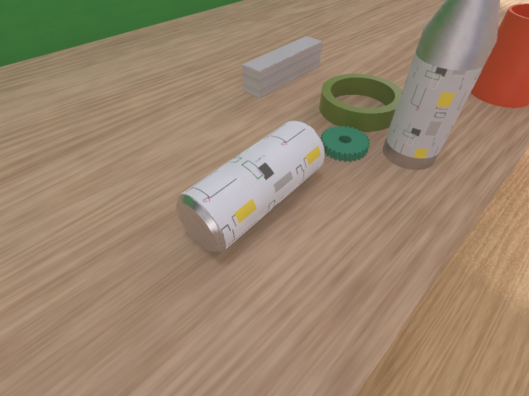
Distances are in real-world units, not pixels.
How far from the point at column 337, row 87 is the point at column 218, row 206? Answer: 27 cm
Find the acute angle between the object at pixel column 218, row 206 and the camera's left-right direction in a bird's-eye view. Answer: 49°
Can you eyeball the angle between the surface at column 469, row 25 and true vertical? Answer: 22°
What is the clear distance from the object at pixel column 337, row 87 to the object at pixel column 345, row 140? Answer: 1 cm
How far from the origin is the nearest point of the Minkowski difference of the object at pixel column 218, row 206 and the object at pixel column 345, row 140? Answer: 3 cm
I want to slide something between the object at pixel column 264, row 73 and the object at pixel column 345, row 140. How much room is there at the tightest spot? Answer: 11 cm
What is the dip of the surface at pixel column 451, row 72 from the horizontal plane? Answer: 89°
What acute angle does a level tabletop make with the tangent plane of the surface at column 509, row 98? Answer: 90°
